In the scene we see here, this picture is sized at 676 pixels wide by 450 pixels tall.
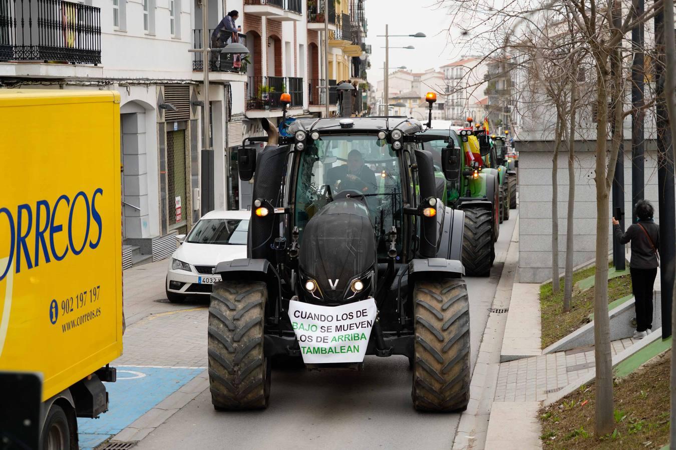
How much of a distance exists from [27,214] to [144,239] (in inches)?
693

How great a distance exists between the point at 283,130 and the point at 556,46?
178 inches

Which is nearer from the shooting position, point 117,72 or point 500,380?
point 500,380

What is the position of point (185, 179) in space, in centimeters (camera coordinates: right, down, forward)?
(-450, -135, 2784)

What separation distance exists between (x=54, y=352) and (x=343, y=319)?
2.89 m

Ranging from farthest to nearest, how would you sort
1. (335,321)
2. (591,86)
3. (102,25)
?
(102,25)
(591,86)
(335,321)

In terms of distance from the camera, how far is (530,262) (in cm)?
1716

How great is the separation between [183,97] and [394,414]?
19.6m

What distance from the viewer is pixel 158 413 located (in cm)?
921

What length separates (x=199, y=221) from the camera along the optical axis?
1742 centimetres

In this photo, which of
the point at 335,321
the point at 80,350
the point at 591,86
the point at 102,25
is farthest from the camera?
the point at 102,25

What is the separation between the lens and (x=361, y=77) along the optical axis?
72.1m

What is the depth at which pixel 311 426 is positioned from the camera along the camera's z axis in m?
8.72

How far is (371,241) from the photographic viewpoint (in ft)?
28.8

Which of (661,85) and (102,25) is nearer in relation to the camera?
(661,85)

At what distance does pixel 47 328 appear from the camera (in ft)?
20.2

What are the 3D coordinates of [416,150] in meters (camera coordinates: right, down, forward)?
(0.84, -0.79, 10.05)

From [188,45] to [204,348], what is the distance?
1714 cm

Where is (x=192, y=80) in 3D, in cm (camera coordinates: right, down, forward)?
(-430, -429, 2802)

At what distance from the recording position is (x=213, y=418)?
29.3 ft

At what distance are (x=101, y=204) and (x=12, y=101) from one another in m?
1.49

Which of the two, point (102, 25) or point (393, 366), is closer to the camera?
point (393, 366)

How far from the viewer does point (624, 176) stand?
1683 centimetres
